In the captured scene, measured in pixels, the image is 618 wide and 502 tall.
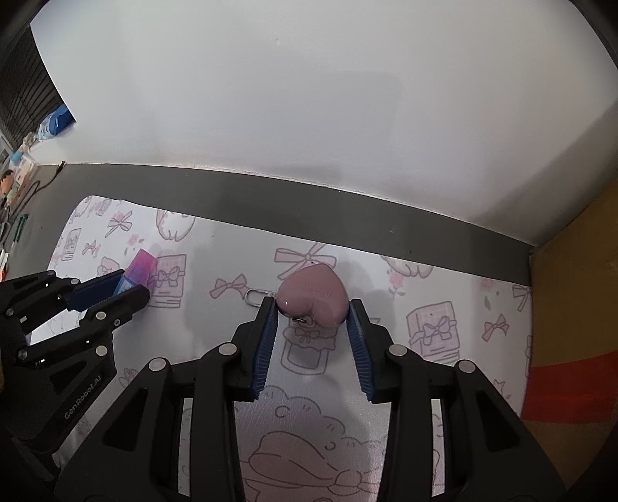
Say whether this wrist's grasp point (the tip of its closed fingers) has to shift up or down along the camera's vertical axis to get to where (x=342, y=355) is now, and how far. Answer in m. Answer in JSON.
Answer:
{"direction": "down", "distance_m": 0.027}

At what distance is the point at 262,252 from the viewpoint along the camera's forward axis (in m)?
0.159

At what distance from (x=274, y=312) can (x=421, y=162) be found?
0.410 feet

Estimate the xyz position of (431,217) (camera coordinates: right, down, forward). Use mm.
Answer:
(92, -22, 166)

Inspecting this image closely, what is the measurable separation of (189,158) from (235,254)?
10.8 cm

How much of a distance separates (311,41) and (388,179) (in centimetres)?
10.6

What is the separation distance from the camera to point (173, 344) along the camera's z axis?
0.436 ft

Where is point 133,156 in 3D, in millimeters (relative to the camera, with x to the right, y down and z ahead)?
(-199, -101, 200)

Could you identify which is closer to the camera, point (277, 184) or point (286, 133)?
point (286, 133)

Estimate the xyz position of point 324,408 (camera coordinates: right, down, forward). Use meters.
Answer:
(0.008, 0.093, 0.114)

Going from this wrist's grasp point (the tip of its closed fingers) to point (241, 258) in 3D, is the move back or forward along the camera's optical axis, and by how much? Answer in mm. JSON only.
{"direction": "forward", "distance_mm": 29}

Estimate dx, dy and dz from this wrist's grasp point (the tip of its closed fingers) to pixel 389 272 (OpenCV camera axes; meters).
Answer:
(0.050, -0.019, 0.019)

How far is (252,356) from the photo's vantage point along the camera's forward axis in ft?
0.239

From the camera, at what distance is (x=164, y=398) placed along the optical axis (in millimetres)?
48

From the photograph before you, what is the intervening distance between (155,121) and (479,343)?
29.8 cm

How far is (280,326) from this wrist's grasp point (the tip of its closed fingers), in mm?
23

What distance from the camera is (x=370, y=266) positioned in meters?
0.151

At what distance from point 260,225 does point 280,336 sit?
78 mm

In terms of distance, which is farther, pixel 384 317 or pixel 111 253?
pixel 111 253

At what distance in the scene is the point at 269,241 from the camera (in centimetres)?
16.3

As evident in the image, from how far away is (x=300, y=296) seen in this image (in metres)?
0.114

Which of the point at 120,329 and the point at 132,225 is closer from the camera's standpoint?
the point at 120,329

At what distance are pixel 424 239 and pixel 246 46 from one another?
0.546ft

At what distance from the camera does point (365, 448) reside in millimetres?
100

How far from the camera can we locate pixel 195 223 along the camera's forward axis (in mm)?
173
